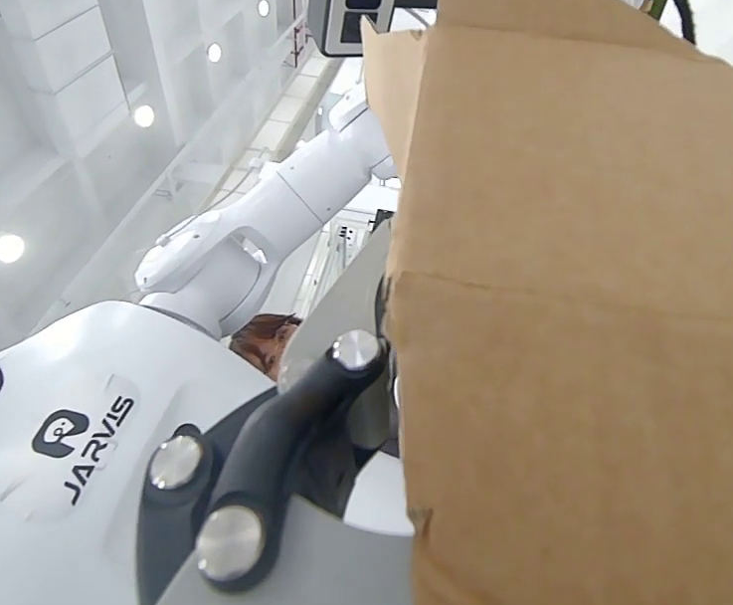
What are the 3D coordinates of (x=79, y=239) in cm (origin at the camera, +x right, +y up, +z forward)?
(-287.3, 64.7, 494.8)

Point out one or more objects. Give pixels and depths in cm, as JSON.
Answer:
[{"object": "cardboard", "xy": [651, 328], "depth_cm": 5.7}]

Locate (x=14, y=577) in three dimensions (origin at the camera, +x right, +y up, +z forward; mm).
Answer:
(-212, -165, 323)

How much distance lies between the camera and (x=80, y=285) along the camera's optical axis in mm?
5005

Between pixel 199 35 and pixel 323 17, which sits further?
pixel 199 35

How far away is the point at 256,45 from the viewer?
642.3cm

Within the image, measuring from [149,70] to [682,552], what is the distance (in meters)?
6.099

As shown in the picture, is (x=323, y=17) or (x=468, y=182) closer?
(x=468, y=182)

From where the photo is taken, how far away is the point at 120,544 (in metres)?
0.340

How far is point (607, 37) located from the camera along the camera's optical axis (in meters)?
0.092

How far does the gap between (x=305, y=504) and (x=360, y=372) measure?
0.022 m

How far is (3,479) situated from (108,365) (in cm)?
9.4

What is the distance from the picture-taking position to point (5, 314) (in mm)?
4508

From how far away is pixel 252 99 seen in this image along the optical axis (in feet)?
20.969

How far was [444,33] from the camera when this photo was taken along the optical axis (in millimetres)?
96

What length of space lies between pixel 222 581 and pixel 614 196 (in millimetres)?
73

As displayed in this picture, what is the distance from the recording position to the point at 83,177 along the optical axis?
15.461 ft

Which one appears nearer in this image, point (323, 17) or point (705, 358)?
point (705, 358)
